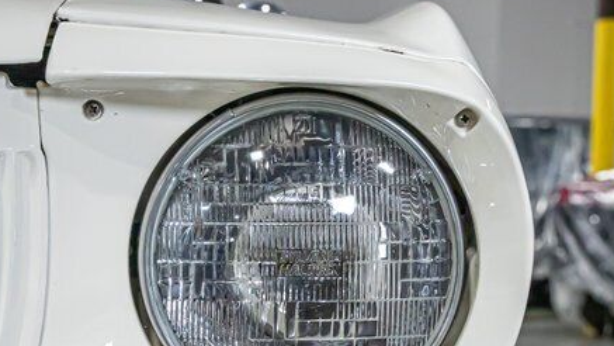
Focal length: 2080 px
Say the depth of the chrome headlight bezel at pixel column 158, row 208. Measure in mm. 1096 millimetres
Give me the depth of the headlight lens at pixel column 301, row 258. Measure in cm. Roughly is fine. 110 centimetres
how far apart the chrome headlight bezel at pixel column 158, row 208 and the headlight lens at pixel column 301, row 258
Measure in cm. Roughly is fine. 8 centimetres
